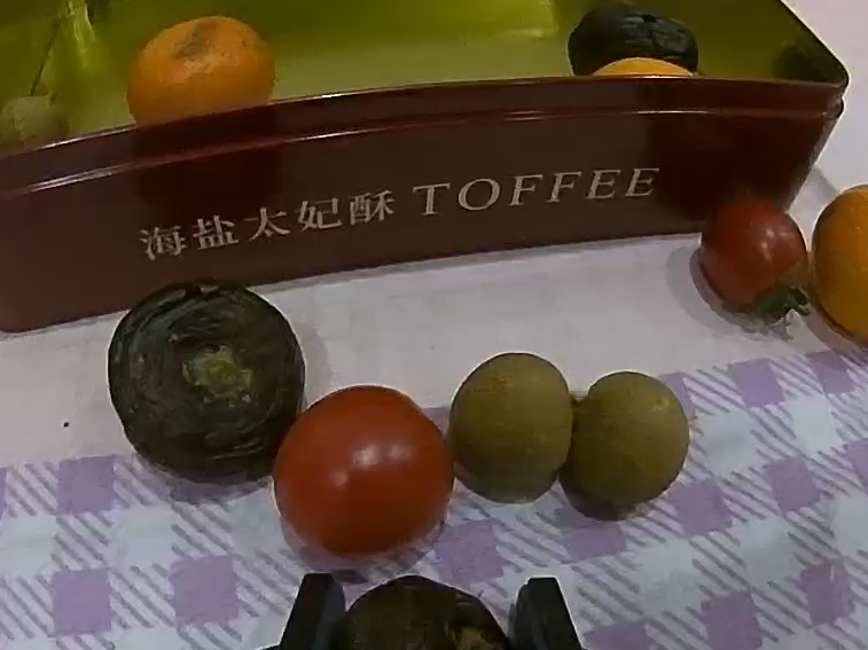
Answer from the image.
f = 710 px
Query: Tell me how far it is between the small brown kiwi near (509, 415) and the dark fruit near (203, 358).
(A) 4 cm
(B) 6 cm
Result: B
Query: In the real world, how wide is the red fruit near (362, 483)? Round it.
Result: 3 cm
